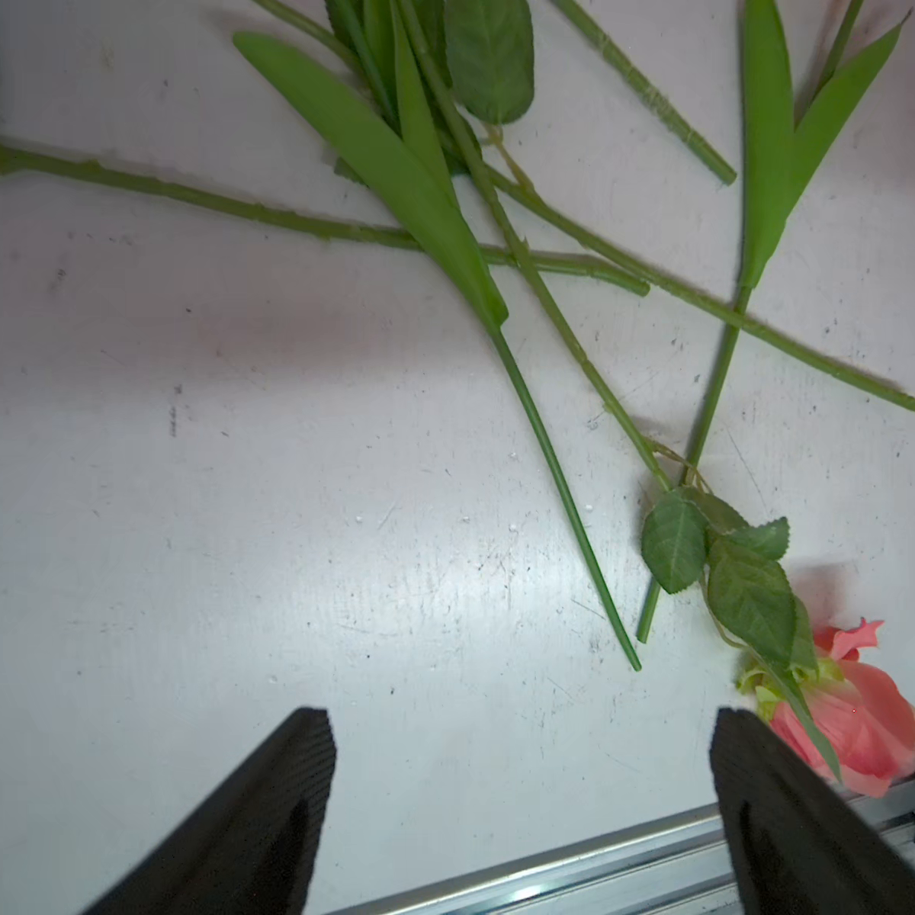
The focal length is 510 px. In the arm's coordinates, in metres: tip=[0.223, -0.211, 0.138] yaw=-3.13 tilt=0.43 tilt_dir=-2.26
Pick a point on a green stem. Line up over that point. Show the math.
Green stem: at (604, 40)
Where the gripper would land: (433, 533)
Gap right in the picture ≈ 0.070 m
Gap up in the picture ≈ 0.182 m
Picture right, in the arm's axes = (cos(yaw), sin(yaw)) = (cos(-3.13), sin(-3.13)) = (-1.000, -0.012)
Picture up, in the arm's axes = (-sin(yaw), cos(yaw)) = (0.012, -1.000)
Move = gap right * picture right + gap up * picture up = 0.070 * (-1.000, -0.012) + 0.182 * (0.012, -1.000) = (-0.068, -0.183) m
Goal = tip + move = (0.223, -0.211) + (-0.068, -0.183) = (0.155, -0.394) m
Distance to move = sqrt((-0.068)^2 + (-0.183)^2) = 0.195 m
Lined up before moving (within 0.02 m)? 0.195 >= 0.02, so no
